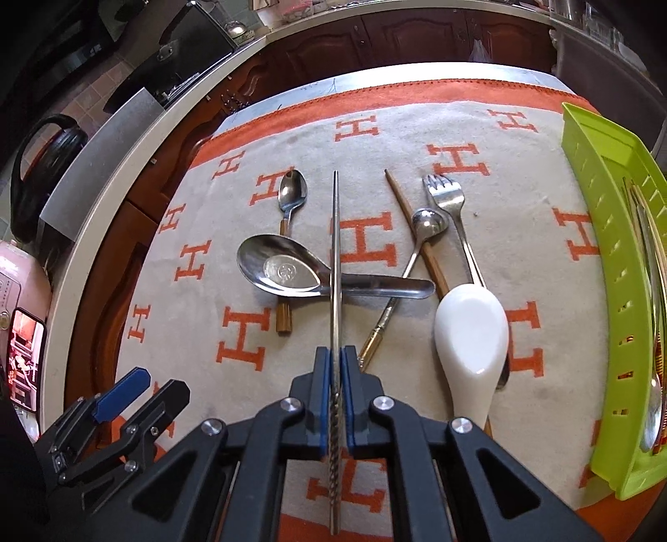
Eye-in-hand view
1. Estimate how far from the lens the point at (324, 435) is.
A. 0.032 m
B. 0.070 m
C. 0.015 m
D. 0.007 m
B
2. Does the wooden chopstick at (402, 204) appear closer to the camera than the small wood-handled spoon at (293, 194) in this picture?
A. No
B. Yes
B
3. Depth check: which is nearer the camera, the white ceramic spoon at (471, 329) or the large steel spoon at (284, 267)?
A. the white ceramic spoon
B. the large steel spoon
A
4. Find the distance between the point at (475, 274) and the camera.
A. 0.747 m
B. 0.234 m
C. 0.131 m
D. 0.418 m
C
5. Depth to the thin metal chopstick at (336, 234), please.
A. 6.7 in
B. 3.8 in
A
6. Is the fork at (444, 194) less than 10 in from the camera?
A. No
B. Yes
B
